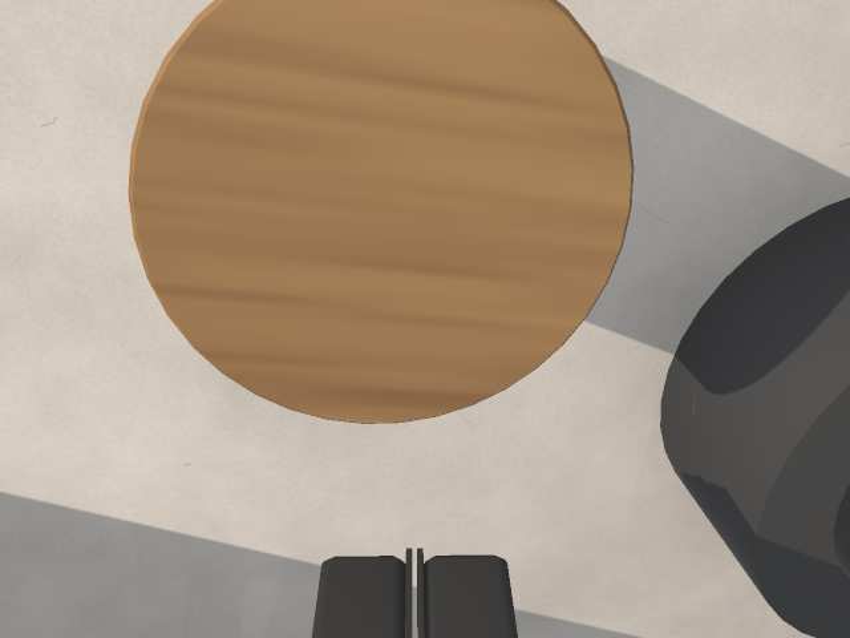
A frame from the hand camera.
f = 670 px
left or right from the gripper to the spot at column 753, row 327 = right
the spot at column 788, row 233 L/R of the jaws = right
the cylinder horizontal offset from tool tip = 0.3 centimeters to the left
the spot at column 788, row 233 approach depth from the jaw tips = 8.4 centimeters
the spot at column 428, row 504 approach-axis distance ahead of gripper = 6.9 centimeters
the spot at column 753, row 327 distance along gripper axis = 6.5 centimeters
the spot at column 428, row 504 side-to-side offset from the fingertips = 0.4 centimeters to the right
